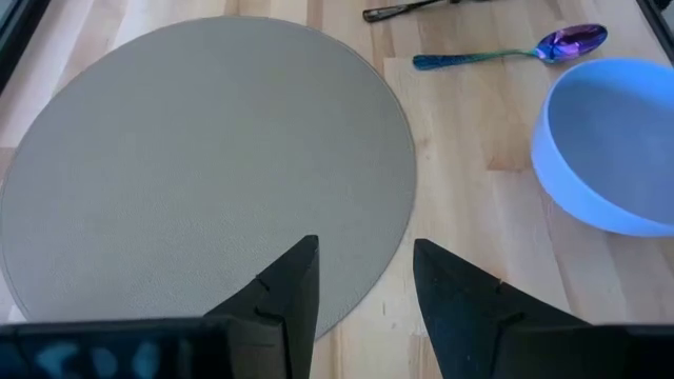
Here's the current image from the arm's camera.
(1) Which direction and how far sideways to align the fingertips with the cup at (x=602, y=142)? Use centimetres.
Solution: right 23.4 cm
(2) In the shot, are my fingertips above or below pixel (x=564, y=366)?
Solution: above
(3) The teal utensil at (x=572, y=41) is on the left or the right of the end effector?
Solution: right
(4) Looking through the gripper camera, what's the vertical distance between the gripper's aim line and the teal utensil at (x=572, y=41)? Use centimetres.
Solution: up 8.4 cm
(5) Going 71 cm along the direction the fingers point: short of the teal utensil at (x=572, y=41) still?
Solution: nope
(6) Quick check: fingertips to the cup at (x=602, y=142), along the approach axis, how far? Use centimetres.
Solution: about 21.5 cm
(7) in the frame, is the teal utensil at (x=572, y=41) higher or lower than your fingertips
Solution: higher
